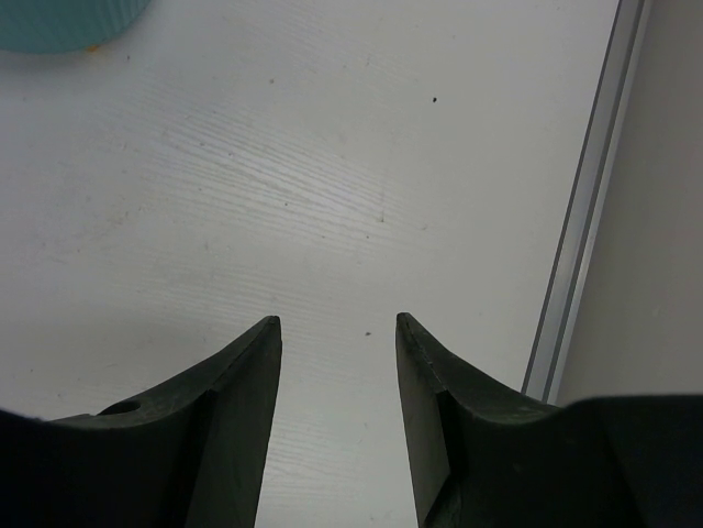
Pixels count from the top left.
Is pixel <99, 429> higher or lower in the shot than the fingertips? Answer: Lower.
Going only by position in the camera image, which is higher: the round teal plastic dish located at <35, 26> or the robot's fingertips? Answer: The round teal plastic dish located at <35, 26>.
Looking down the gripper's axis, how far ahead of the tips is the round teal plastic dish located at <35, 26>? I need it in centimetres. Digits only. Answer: 12.1
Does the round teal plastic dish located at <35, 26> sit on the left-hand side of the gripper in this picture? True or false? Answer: True.
